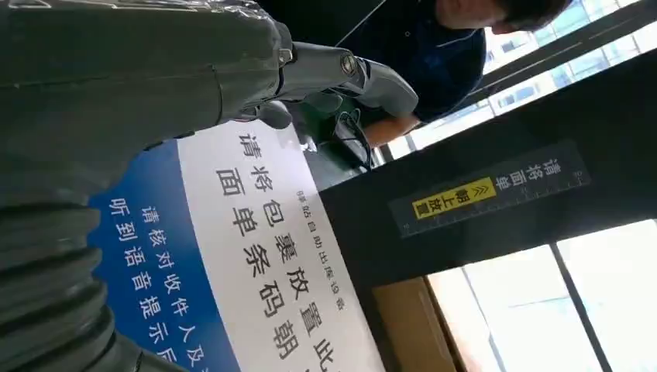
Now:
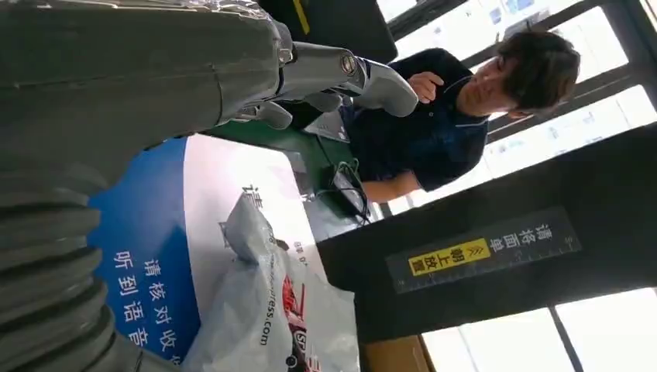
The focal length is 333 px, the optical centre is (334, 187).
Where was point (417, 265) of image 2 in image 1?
[422, 208]
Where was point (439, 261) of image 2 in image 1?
[444, 203]
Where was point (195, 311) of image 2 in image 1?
[198, 258]
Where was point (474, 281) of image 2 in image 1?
[479, 221]
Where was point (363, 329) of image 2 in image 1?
[370, 275]
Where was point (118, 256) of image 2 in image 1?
[114, 203]
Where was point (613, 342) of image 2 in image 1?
[615, 285]
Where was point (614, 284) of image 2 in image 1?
[622, 215]
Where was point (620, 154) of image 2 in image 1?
[638, 78]
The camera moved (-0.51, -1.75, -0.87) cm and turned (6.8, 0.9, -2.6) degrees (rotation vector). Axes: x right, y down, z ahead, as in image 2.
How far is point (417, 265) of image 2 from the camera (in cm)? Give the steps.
Match in image 1: (422, 208)
Lens distortion: small
Corrected for the turn = (422, 208) rotated by (-6.8, -0.9, 2.6) degrees = (416, 252)
Disparity in y = 252 − 265 = -13 px
Pixels from centre = 252 − 187 = 65 px
Depth = (focal length × move down − pixels from centre × move ahead) ÷ disparity = (333 × (-1.75) − 65 × (-0.87)) ÷ (-13) = (-582.75 − (-56.55)) ÷ (-13) = -526.2 ÷ (-13) = 40.5 cm
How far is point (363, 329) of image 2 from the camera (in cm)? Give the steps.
Match in image 1: (370, 275)
Lens distortion: small
Corrected for the turn = (370, 275) rotated by (-6.8, -0.9, 2.6) degrees = (361, 320)
Disparity in y = 320 − 329 = -9 px, too small to triangulate
Estimated depth ≈ 43.5 cm
